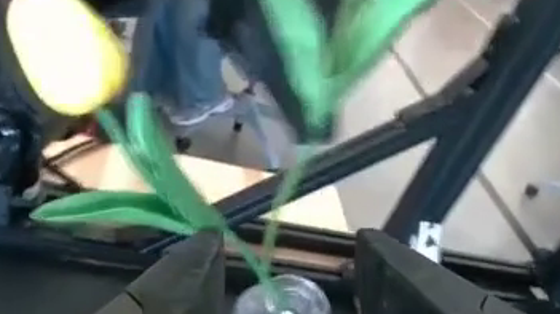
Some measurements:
> Which side should I shove the leaf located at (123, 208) from, right or left, so it slides out of the frame across the more distant side edge?
left
> Which half of the frame is the worse place to drop a tool that must not touch the leaf, right or left?
left
